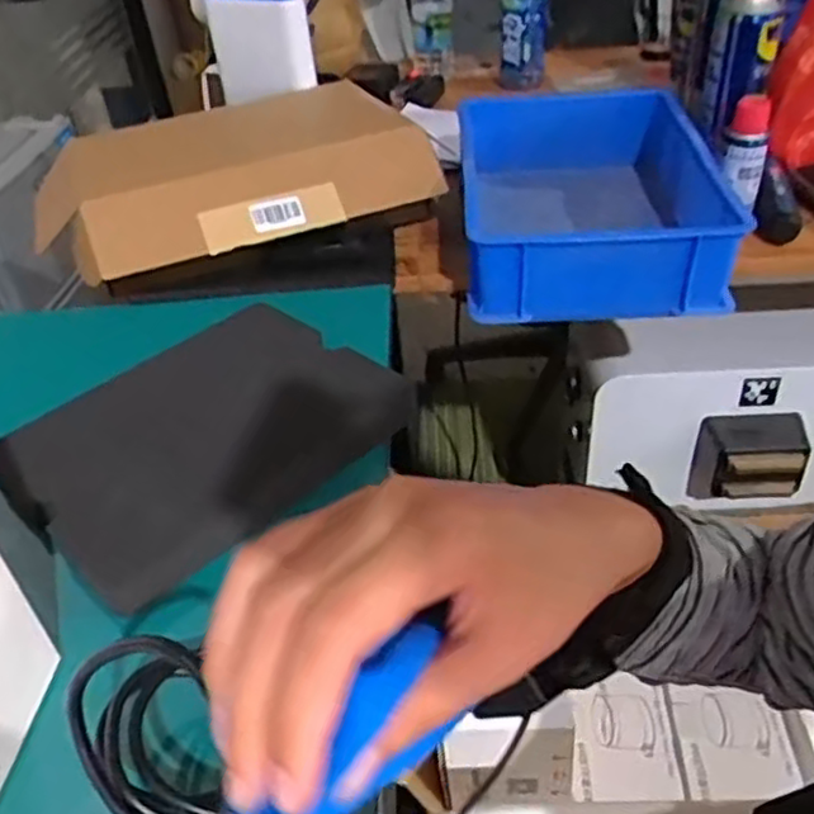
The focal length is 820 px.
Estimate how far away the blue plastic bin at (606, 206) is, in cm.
87.9
